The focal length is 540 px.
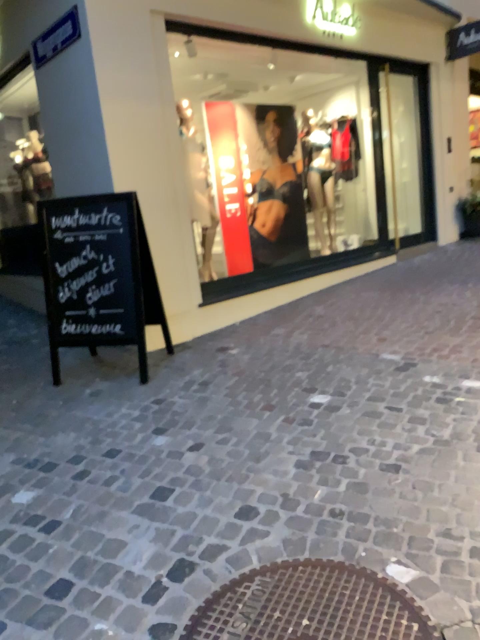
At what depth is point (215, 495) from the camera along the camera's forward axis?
2191 millimetres

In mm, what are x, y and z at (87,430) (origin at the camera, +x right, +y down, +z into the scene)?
(-815, 630, 2883)

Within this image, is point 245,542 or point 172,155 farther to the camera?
point 172,155

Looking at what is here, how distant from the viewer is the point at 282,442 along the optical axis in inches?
100

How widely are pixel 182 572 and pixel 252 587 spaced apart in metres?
0.25

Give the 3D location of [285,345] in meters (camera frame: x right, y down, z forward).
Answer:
(0.34, 0.24, 3.96)

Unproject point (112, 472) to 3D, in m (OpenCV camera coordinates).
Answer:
(-0.58, 0.73, 2.44)

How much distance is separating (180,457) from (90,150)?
259 cm

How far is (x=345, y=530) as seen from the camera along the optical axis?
190 cm

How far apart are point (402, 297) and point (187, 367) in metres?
2.18

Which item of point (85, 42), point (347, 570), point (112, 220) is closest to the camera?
point (347, 570)

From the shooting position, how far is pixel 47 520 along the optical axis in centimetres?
214

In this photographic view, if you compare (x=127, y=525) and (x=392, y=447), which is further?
(x=392, y=447)

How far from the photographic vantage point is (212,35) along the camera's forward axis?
4402 mm

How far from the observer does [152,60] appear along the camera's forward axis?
159 inches

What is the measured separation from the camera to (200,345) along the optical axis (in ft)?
13.9

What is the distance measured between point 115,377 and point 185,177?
1.77 meters

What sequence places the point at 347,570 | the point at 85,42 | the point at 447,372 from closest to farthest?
the point at 347,570 → the point at 447,372 → the point at 85,42

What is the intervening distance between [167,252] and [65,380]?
127 centimetres

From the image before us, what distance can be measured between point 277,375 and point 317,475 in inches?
46.2

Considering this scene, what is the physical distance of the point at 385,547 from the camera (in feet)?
5.88

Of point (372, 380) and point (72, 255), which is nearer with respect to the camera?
point (372, 380)

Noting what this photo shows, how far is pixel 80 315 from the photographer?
11.8 feet
